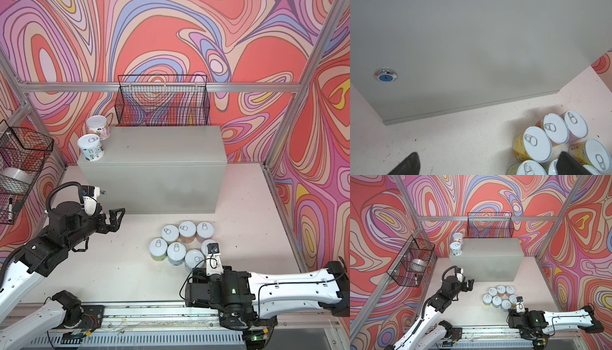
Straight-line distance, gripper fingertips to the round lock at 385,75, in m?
0.184 m
